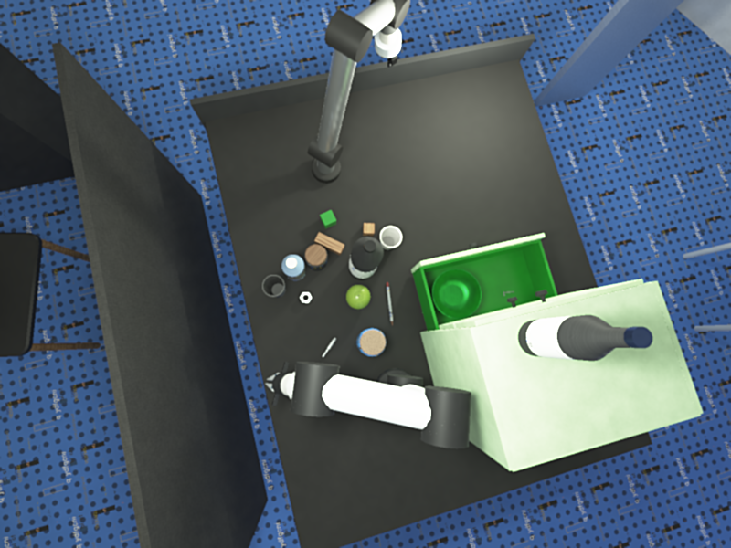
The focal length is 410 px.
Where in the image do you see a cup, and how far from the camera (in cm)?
[390, 237], 136.8 cm

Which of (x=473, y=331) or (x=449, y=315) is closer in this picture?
(x=473, y=331)

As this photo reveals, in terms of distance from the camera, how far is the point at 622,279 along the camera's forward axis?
2106 mm

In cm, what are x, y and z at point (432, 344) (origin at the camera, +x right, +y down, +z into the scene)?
(19.8, 20.9, 120.2)

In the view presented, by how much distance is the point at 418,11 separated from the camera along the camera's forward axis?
226.2cm

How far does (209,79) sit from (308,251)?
55.86 inches

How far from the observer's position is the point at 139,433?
0.88 metres

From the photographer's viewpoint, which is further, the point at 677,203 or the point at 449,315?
the point at 677,203

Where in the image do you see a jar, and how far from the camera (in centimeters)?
(371,342), 119.4 centimeters

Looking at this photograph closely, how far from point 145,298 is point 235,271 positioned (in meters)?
0.88

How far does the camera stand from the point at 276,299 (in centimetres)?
131.0

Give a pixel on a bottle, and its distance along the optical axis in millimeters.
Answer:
(578, 338), 652 millimeters

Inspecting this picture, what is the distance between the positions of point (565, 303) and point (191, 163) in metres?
1.83

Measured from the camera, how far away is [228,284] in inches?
76.56

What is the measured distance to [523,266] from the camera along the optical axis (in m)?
1.38

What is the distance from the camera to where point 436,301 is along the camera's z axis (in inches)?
51.33

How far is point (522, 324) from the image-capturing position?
33.73 inches

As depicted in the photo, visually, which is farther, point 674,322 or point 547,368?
point 674,322

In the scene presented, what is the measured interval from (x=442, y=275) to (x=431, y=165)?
400 mm

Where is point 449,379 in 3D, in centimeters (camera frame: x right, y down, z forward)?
(22.7, 28.7, 110.7)

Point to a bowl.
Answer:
(456,293)
